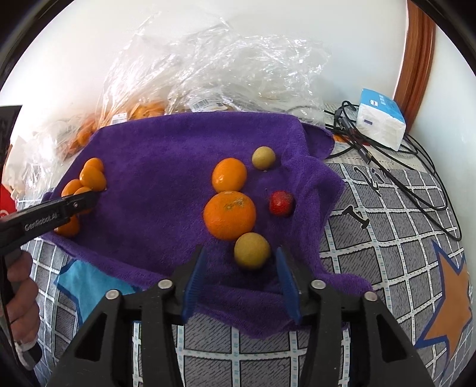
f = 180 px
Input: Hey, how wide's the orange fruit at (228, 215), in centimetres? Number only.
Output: 4.0
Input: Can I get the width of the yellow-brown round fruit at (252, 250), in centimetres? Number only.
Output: 2.5
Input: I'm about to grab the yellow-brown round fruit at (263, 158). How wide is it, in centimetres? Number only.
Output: 2.6
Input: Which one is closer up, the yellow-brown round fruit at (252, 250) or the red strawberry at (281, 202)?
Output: yellow-brown round fruit
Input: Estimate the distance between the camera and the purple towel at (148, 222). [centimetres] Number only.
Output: 16.5
